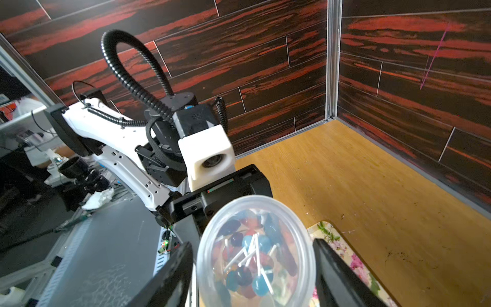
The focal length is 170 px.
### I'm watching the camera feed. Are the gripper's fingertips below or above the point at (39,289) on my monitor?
above

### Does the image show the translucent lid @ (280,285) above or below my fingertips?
below

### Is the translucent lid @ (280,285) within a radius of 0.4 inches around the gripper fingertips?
no

